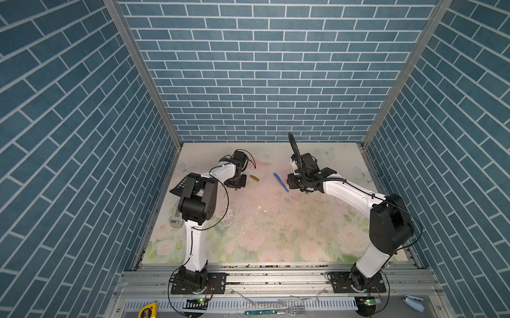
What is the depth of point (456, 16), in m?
0.685
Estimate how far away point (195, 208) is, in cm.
56.7
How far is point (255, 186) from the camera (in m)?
1.050
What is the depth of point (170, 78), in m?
0.942
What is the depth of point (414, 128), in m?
0.866
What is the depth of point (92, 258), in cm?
63.5
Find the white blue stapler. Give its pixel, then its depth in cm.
(417, 304), 70.0 cm
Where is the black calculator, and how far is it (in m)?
(177, 190), 0.986 m
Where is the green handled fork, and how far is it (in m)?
(292, 311), 0.690 m
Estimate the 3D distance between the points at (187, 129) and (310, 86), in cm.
75.2
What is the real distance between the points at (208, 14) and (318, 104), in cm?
63.9
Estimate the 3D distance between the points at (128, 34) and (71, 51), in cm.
27.6
